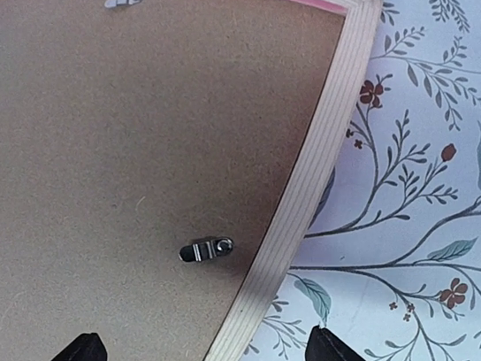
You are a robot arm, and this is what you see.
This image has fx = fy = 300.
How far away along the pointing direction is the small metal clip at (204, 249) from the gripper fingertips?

47 millimetres in the pointing direction.

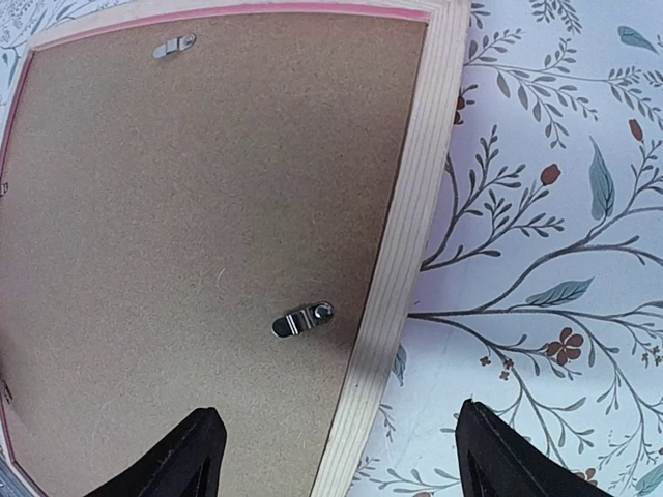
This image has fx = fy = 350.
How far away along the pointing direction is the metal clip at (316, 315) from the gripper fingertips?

43 millimetres in the pointing direction.

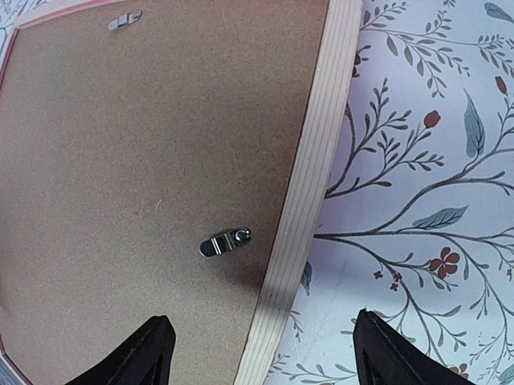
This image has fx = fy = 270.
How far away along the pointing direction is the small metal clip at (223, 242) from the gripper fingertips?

37 millimetres in the pointing direction.

